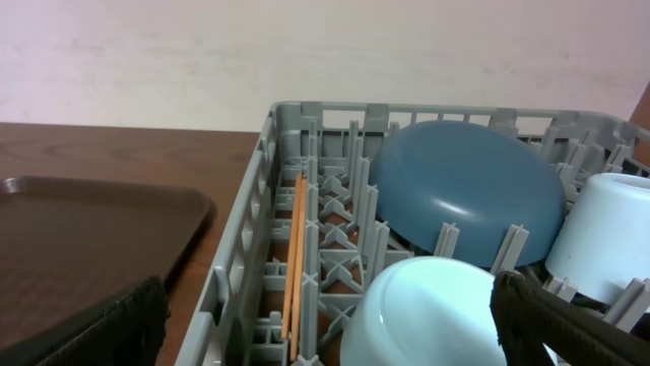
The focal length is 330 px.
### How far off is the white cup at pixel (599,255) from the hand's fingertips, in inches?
9.8in away.

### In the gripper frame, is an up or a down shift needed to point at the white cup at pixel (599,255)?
The gripper should go down.

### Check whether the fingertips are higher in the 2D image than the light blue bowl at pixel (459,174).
No.

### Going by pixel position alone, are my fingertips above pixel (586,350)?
Yes.

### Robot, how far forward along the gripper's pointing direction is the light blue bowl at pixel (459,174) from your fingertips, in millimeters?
202mm in the pointing direction.

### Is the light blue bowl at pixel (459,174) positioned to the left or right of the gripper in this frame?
The answer is right.

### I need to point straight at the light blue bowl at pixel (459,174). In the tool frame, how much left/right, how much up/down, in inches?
It's 4.8in to the right and 1.8in down.

